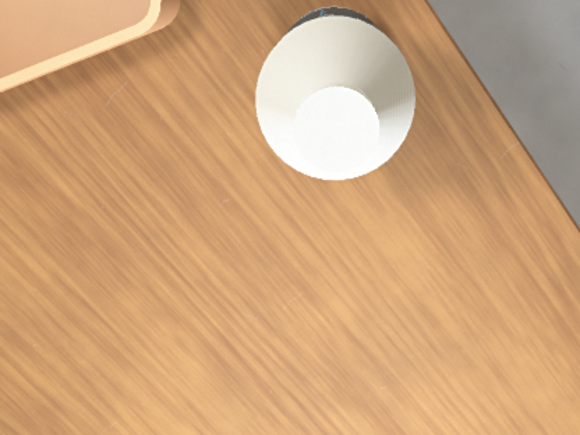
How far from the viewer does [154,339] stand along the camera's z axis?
0.51m

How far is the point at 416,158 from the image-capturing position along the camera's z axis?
17.87 inches

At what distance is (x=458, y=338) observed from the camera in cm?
49.2

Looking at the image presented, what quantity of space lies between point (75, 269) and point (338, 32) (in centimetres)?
28.6

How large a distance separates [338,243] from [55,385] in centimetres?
23.7

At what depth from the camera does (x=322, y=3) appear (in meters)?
0.43

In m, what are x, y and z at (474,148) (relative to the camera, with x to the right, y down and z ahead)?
(0.118, -0.044, 0.450)

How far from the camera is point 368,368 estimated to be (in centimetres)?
50.4

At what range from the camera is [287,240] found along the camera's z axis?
476 millimetres

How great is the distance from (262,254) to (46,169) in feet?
0.50

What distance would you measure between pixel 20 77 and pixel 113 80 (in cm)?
6.4

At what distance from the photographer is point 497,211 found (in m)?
0.46

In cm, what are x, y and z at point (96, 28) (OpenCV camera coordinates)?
(-11.6, -11.4, 43.7)

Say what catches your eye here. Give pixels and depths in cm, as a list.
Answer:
- bottle [335, 109]: 24.4 cm

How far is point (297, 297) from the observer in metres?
0.49
